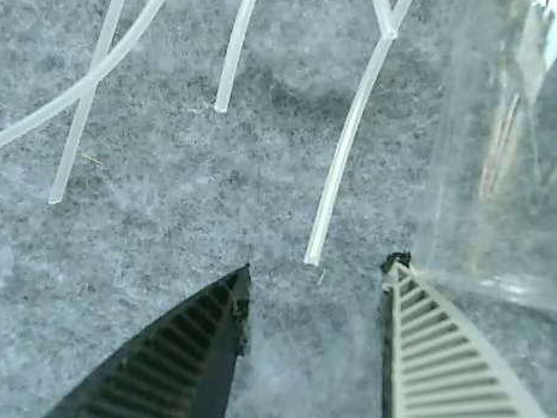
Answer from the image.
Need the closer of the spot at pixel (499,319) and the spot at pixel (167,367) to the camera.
spot at pixel (167,367)

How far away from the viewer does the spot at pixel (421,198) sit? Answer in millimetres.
132

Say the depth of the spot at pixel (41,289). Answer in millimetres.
144

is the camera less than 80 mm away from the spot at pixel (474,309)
no

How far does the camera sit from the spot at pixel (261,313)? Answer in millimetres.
136

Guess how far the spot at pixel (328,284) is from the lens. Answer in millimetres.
134

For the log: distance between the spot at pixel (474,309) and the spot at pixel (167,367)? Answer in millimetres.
74

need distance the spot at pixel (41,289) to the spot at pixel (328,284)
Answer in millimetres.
76

